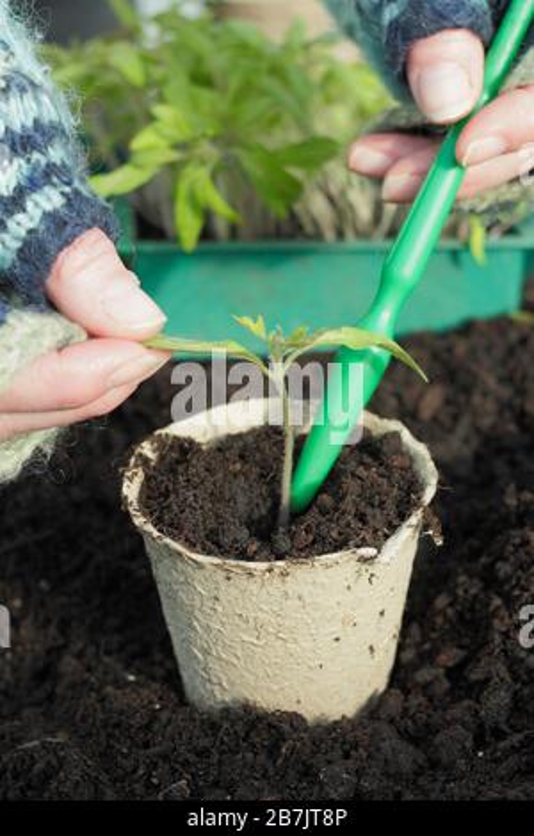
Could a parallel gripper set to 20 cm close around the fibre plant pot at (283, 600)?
yep
